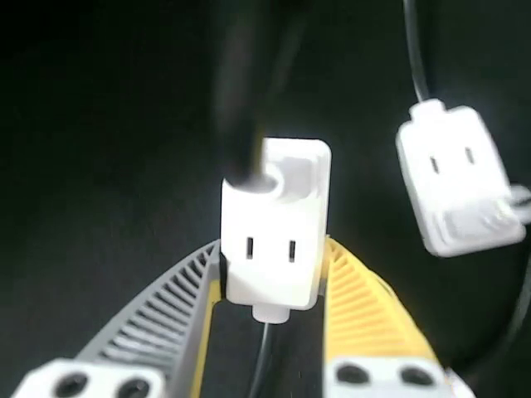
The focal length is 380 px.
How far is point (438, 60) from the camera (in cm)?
15.1
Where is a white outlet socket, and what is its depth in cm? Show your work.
Pixel: (274, 228)
Endpoints: (221, 219), (326, 226)
Span in the image = √((326 - 221)² + (226 - 219)²) = 105 px
Physical span ≈ 3.2 cm
Distance from the camera = focal length · physical span / span in the image = 380 · 3.2 / 105 = 11.6 cm
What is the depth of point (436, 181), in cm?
12.8
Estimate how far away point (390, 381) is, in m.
0.073
